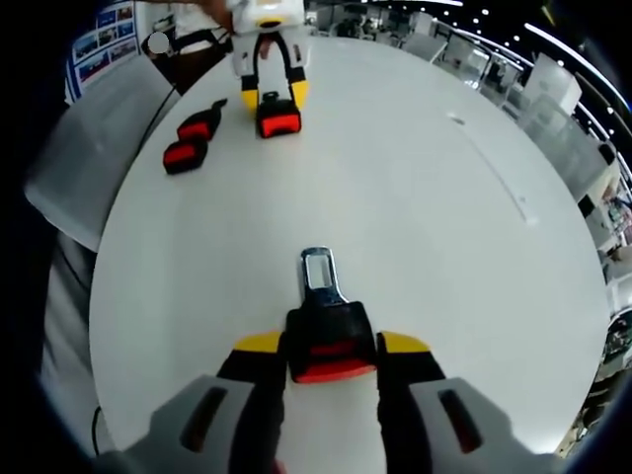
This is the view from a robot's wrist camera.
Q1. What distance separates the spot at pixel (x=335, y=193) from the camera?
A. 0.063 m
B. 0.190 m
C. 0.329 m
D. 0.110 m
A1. B. 0.190 m

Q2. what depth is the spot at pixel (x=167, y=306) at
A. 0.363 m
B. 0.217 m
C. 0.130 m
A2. C. 0.130 m

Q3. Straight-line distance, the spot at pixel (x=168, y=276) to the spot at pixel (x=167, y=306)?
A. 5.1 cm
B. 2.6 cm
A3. B. 2.6 cm

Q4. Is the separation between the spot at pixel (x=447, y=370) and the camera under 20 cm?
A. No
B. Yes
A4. B. Yes

